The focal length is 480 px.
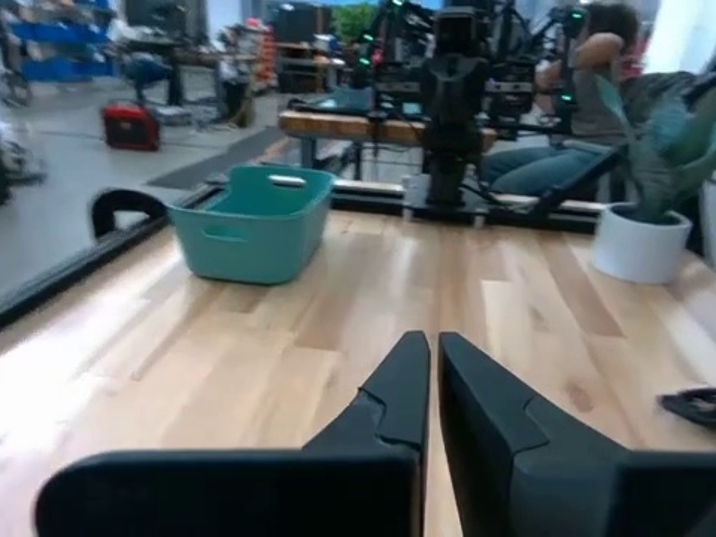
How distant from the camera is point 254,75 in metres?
5.030

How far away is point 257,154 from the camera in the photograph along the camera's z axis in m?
4.547

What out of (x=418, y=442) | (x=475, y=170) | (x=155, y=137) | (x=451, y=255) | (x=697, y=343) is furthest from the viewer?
(x=155, y=137)

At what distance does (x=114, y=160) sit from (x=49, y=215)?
1378 mm

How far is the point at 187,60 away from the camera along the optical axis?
5037 mm

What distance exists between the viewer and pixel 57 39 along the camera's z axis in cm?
485.4

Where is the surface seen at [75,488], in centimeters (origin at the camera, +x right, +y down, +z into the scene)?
(-2.1, 1.6, 3.7)

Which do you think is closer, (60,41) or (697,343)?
(697,343)

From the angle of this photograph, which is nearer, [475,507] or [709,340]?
[475,507]

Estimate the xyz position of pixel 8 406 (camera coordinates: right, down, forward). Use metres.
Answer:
(-0.233, 0.092, 0.341)

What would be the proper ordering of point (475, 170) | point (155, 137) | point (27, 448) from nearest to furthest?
point (27, 448) → point (475, 170) → point (155, 137)

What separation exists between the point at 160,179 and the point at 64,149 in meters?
1.392

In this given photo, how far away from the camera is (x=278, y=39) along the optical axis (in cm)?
488.1

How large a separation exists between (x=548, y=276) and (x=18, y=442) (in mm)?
506

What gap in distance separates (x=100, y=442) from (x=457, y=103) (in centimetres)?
48.2

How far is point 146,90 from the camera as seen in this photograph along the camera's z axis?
16.960 feet

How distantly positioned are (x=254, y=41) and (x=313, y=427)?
17.286ft

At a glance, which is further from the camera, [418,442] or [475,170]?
[475,170]

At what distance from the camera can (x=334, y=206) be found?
0.756m

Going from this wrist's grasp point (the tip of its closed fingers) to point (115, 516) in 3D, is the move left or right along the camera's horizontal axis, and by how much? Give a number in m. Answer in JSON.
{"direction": "left", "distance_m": 0.038}

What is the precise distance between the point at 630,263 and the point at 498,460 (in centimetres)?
56.8

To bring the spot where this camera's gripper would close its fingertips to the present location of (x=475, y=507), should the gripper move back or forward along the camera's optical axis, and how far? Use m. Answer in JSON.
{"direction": "back", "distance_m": 0.035}

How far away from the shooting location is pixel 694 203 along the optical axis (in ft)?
2.063

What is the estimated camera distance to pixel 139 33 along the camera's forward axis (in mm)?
4910

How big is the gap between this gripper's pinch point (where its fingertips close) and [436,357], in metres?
0.278

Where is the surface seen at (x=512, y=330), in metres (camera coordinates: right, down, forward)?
(0.146, 0.058, 0.443)

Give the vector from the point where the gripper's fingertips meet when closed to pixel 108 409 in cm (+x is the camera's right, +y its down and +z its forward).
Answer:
(-18.8, 7.6, 23.2)
